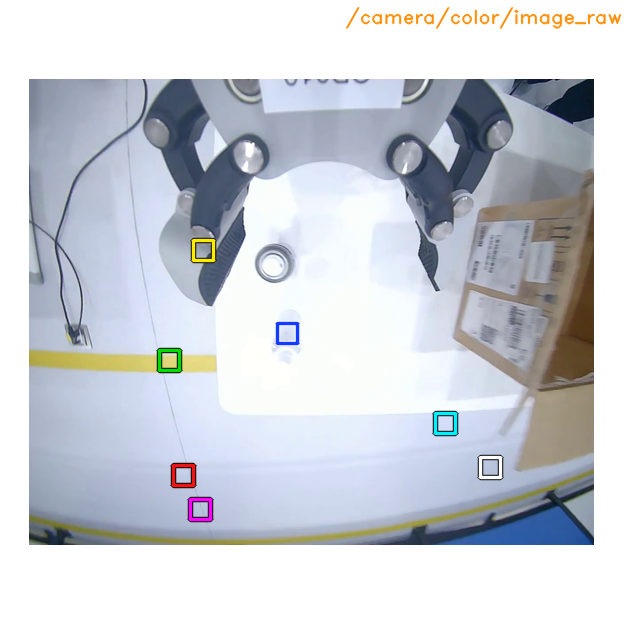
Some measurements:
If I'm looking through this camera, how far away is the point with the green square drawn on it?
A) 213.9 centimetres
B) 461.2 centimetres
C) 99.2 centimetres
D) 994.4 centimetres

C

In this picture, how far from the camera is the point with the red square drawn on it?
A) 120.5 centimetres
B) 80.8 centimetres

A

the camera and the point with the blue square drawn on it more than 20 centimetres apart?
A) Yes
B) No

A

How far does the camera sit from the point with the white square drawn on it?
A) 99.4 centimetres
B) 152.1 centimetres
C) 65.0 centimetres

B

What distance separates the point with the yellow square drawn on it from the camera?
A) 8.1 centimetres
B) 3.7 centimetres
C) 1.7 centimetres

A

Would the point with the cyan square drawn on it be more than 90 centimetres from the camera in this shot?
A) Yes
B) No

A

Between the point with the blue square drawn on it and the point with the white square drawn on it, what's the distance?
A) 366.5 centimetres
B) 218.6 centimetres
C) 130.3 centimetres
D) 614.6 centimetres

B

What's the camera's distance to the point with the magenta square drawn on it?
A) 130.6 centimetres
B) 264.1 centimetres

A

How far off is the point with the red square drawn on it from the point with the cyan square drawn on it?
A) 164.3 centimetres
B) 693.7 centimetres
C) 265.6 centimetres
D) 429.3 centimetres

A

